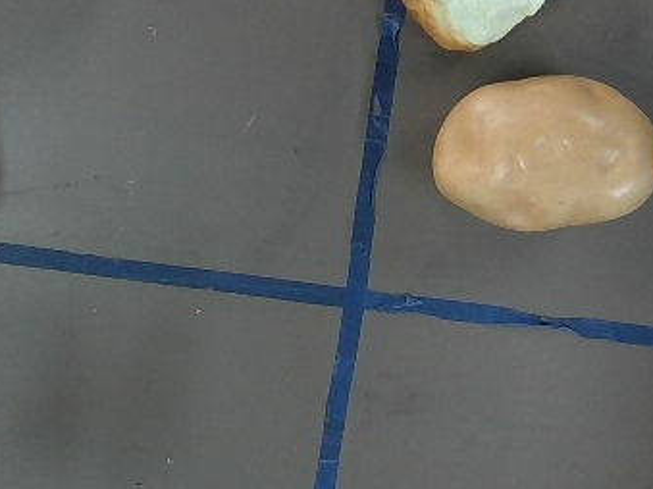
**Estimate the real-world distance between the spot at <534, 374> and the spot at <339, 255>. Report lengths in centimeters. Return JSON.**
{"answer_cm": 11.2}

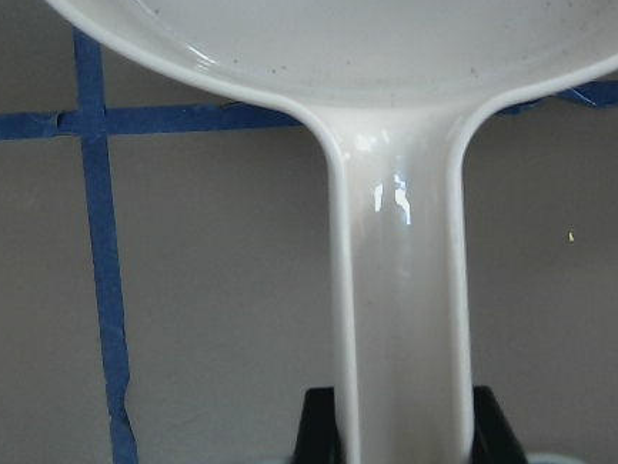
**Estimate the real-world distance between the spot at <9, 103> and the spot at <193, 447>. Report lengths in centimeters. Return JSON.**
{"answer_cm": 15.0}

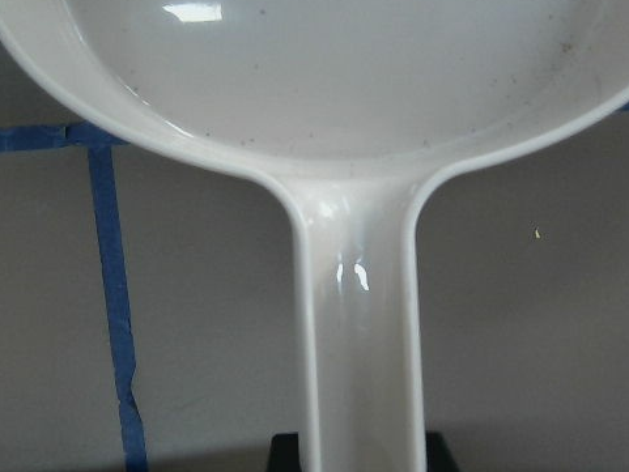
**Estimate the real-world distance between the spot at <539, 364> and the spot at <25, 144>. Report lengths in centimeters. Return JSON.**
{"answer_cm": 23.2}

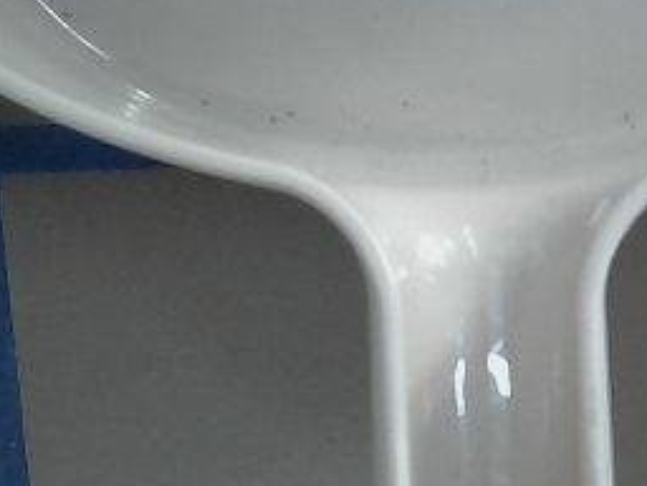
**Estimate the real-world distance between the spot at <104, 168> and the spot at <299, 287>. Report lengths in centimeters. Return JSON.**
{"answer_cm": 4.8}

